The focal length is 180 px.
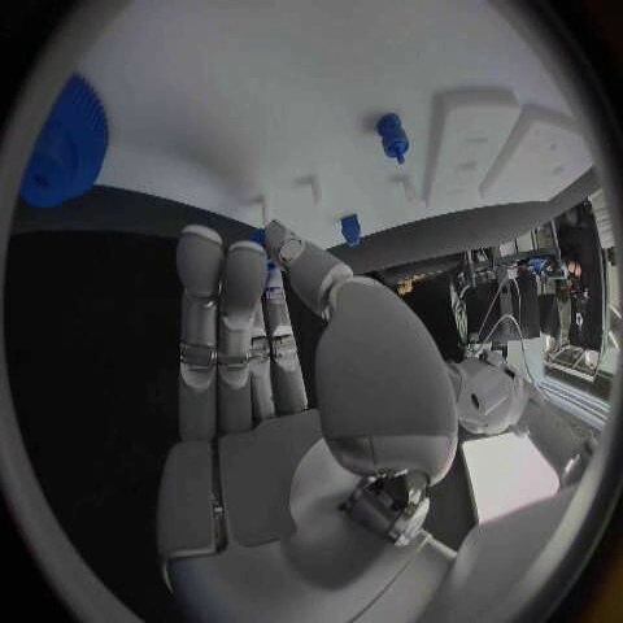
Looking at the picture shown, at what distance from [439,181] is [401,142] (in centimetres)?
7.7

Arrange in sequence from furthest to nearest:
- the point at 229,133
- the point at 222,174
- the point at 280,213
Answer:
the point at 280,213 > the point at 222,174 > the point at 229,133

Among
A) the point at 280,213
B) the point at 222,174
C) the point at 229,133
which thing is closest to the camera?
the point at 229,133

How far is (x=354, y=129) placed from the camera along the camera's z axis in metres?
0.073

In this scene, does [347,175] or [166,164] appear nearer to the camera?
[166,164]

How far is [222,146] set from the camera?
69 mm

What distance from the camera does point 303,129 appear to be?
71 millimetres

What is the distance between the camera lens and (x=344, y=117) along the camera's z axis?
6.6 centimetres

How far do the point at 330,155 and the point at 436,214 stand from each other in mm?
175

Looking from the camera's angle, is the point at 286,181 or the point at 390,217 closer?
the point at 286,181

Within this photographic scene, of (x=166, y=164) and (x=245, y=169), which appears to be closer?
(x=166, y=164)

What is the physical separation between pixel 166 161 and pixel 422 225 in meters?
0.299

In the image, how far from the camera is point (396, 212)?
170 millimetres

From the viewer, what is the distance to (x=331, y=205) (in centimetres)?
14.9

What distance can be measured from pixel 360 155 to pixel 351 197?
0.049 meters

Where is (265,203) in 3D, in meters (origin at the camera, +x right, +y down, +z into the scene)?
(-0.033, -0.069, 0.128)

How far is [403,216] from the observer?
0.179m

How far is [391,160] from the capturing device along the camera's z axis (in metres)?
0.095

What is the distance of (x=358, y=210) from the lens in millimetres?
162

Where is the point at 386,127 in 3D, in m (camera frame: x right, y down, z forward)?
(0.040, -0.075, 0.065)

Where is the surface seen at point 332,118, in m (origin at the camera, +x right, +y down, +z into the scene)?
(0.013, -0.076, 0.066)

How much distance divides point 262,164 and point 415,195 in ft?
0.461

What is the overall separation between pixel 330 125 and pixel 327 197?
6.7 cm
